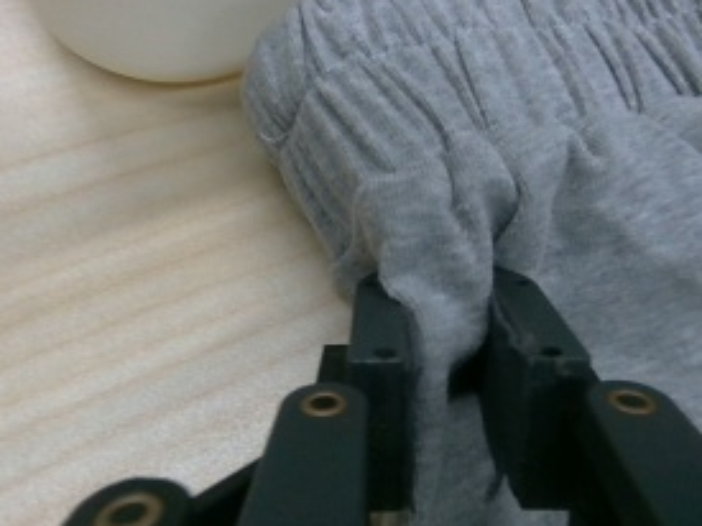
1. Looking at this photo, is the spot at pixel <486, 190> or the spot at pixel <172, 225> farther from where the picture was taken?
the spot at pixel <172, 225>
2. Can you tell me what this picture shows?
A black gripper is pinching a piece of grey gathered fabric on a light wooden surface, with part of a pale rounded object at the top left.
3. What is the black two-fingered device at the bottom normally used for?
Gripping and picking things up
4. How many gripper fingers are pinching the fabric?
Two fingers are pinching the fabric.
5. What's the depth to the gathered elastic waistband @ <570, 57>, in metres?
0.111 metres
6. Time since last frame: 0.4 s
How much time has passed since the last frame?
It has been 0.4 seconds since the last frame.
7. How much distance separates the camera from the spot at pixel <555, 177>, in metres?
0.095 metres
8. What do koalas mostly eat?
Koalas mostly eat eucalyptus leaves.
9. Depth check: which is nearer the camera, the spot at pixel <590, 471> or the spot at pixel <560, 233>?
the spot at pixel <590, 471>
